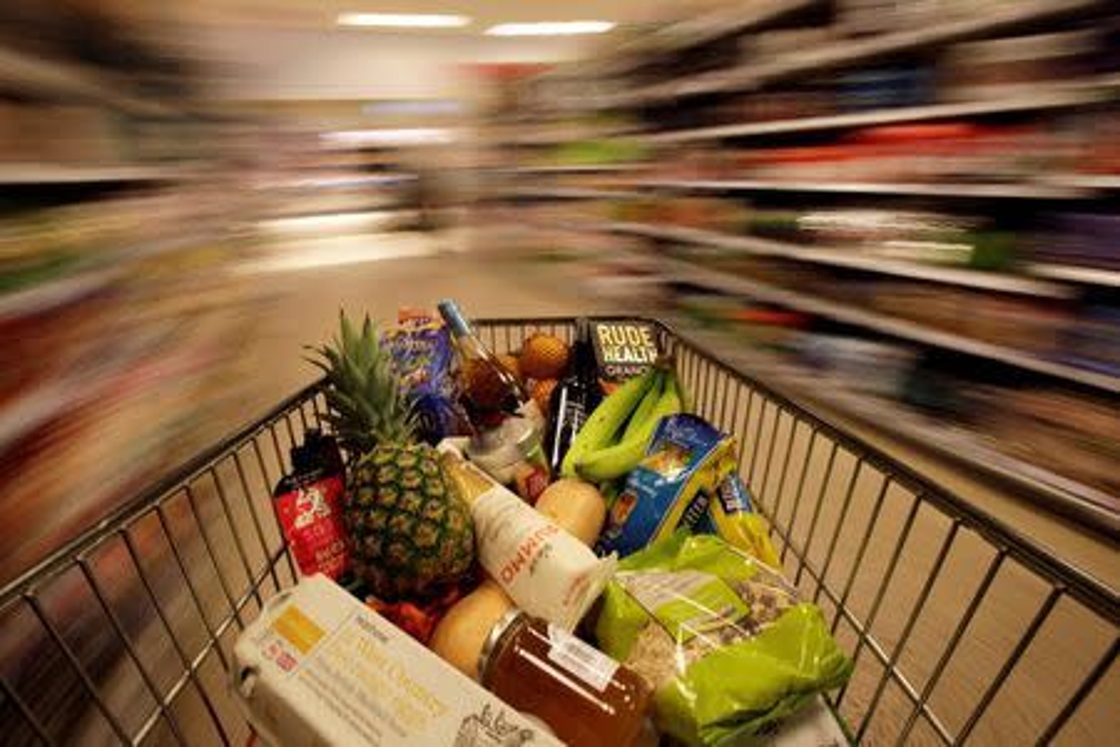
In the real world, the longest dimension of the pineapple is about 10.0 inches.
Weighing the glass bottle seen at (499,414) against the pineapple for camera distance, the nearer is the pineapple.
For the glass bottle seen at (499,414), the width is 2.9 inches.
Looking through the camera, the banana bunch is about 31.8 inches away.
